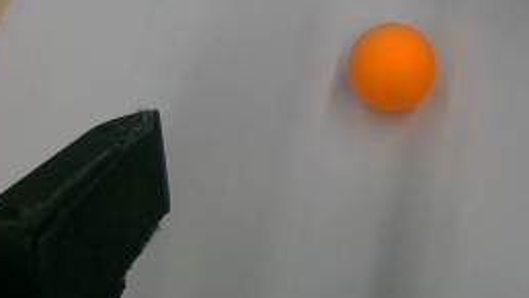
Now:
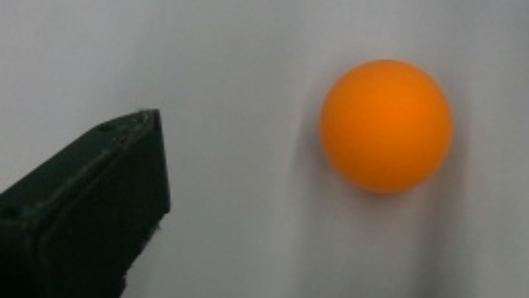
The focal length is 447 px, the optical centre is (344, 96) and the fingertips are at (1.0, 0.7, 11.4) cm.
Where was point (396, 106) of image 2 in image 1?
[397, 55]
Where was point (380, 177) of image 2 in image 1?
[385, 102]
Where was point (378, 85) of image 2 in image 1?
[385, 38]
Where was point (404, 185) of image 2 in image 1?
[402, 105]
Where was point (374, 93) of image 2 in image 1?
[382, 43]
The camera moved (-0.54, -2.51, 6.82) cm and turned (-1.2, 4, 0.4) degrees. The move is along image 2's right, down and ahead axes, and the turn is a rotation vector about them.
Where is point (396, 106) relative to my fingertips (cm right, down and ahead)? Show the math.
Match in image 1: (397, 55)
Lens distortion: small
With the camera's turn undone = (397, 55) rotated by (1.2, -4, -0.4) degrees = (365, 46)
Parallax in y = 46 - 106 = -60 px
Pixels from centre = 46 - 96 = -50 px
Depth = (focal length × move down - pixels from centre × move ahead) / parallax = (447 × (-2.51) - (-50) × 6.82) / (-60) = (-1121.97 - (-341)) / (-60) = -780.97 / (-60) = 13.0 cm
Right of the camera = (x - centre x) × depth / focal length = (396 - 344) × 13.0 / 447 = 1.5 cm
Down from the camera = (y - centre y) × depth / focal length = (106 - 96) × 13.0 / 447 = 0.3 cm
From the fingertips = (right, down, depth) - fingertips = (1.5, 0.3, 13.0) - (1.0, 0.7, 11.4) = (0.5, -0.4, 1.6) cm
Is that point where the fingertips would close? no
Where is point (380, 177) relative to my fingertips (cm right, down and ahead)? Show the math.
Match in image 1: (385, 102)
Lens distortion: small
With the camera's turn undone = (385, 102) rotated by (1.2, -4, -0.4) degrees = (354, 92)
Parallax in y = 92 - 177 = -85 px
Pixels from centre = 92 - 96 = -4 px
Depth = (focal length × move down - pixels from centre × move ahead) / parallax = (447 × (-2.51) - (-4) × 6.82) / (-85) = (-1121.97 - (-27.28)) / (-85) = -1094.69 / (-85) = 12.9 cm
Right of the camera = (x - centre x) × depth / focal length = (380 - 344) × 12.9 / 447 = 1.0 cm
Down from the camera = (y - centre y) × depth / focal length = (177 - 96) × 12.9 / 447 = 2.3 cm
From the fingertips = (right, down, depth) - fingertips = (1.0, 2.3, 12.9) - (1.0, 0.7, 11.4) = (0.0, 1.6, 1.5) cm
Is that point where the fingertips would close? no
